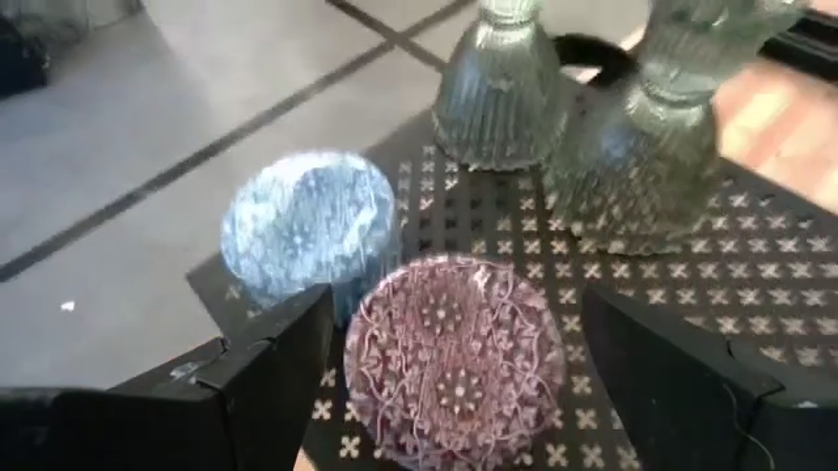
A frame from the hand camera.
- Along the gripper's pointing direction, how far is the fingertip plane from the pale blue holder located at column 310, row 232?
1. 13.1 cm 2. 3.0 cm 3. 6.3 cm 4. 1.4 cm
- 2
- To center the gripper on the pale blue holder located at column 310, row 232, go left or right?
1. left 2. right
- 1
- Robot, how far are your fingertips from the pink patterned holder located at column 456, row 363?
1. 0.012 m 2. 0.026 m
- 1
